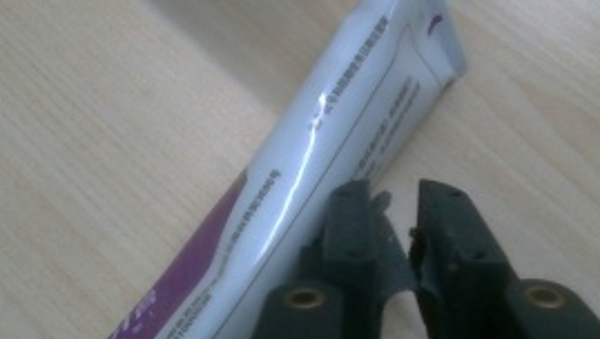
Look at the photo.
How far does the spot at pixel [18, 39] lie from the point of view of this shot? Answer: It's about 15.1 centimeters away.
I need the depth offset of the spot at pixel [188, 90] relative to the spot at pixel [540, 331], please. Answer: I'd say 8.8 centimeters.
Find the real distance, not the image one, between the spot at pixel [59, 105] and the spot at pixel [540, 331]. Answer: I'd say 13.5 centimeters.
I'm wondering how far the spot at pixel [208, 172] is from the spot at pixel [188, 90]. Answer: I'd say 2.7 centimeters.
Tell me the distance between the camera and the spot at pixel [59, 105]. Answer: Approximately 14.4 centimeters.
